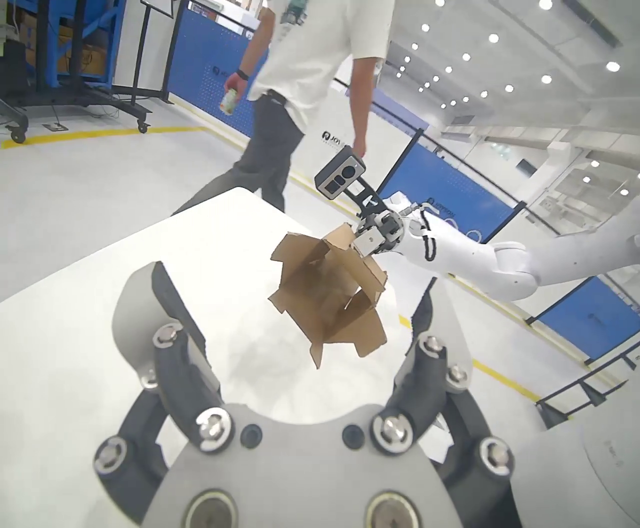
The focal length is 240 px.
<question>Is the gap between the camera and pixel (313, 213) smaller than 1 m?</question>
<answer>no</answer>
<question>Can you tell how far pixel (182, 139) is from the camera (m)? No need to be exact. Tell me briefly.</question>
<answer>2.3 m from the camera.</answer>
<question>So how far away from us is pixel (182, 148) in this picture (m)? No need to be exact. Tell me briefly.</question>
<answer>About 2.2 m.</answer>
<question>What distance separates pixel (307, 272) from pixel (295, 387) (m)? No need to be exact. Tell me briefly.</question>
<answer>Straight line: 0.2 m.</answer>
